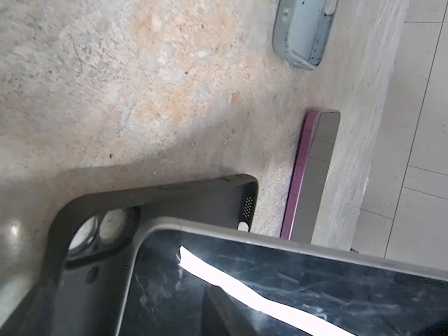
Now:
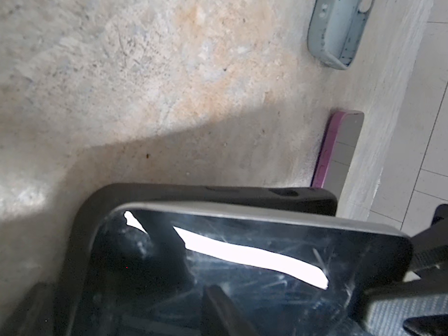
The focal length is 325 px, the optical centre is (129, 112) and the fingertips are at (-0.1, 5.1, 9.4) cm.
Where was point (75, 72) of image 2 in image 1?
[31, 78]
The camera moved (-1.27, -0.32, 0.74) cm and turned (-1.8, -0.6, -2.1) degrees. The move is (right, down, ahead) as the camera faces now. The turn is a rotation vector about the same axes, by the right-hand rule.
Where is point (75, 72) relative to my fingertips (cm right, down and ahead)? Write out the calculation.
Match in image 1: (31, 78)
Lens distortion: small
With the camera's turn undone = (31, 78) rotated by (1.8, 0.6, 2.1) degrees = (36, 64)
Disparity in x = 36 - 75 = -39 px
Pixels from centre = 36 - 129 = -93 px
Depth = (focal length × move right - pixels from centre × move ahead) / disparity = (325 × (-1.27) - (-93) × 0.74) / (-39) = (-412.75 - (-68.82)) / (-39) = -343.93 / (-39) = 8.8 cm
Right of the camera = (x - centre x) × depth / focal length = (75 - 129) × 8.8 / 325 = -1.5 cm
Down from the camera = (y - centre y) × depth / focal length = (72 - 112) × 8.8 / 325 = -1.1 cm
From the fingertips = (right, down, depth) - fingertips = (-1.5, -1.1, 8.8) - (-0.1, 5.1, 9.4) = (-1.4, -6.2, -0.6) cm
If I closed now, would that point be between the fingertips? no
